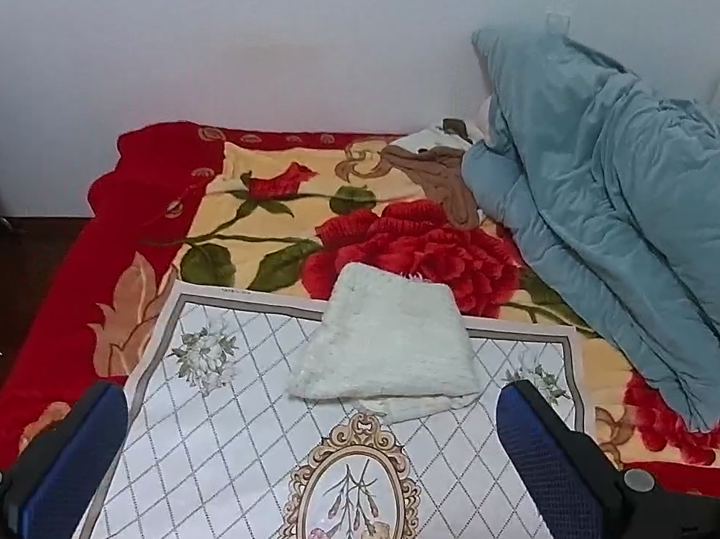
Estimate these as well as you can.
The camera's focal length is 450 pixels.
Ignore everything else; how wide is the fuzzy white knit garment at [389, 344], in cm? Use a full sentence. The width across the fuzzy white knit garment at [389, 344] works out to 26.0 cm.
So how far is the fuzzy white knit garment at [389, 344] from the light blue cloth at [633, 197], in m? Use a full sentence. Going straight from the fuzzy white knit garment at [389, 344] to the light blue cloth at [633, 197] covers 0.551 m.
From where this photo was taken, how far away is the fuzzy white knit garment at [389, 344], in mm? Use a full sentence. The camera sees the fuzzy white knit garment at [389, 344] at a depth of 687 mm.
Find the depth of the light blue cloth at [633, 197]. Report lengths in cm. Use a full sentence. The distance between the lens and the light blue cloth at [633, 197] is 69.7 cm.
